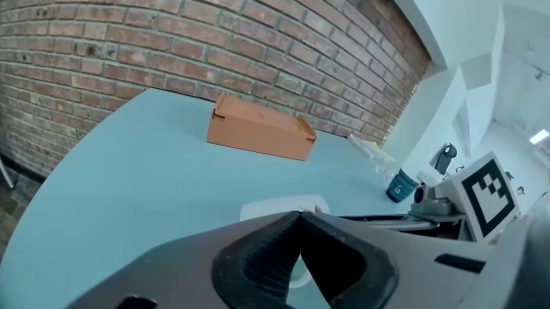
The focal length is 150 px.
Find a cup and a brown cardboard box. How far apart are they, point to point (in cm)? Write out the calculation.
Cup: pixel (401, 186), depth ≈ 37.3 cm
Brown cardboard box: pixel (260, 128), depth ≈ 30.9 cm
Difference across the image ≈ 40.8 cm
Depth difference = 37.3 - 30.9 = 6.4 cm
Straight-line distance = √(difference across the image² + depth difference²) = √(40.8² + 6.4²) = 41.3 cm
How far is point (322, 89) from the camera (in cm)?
58.8
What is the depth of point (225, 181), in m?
0.232
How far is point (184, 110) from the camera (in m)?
0.353
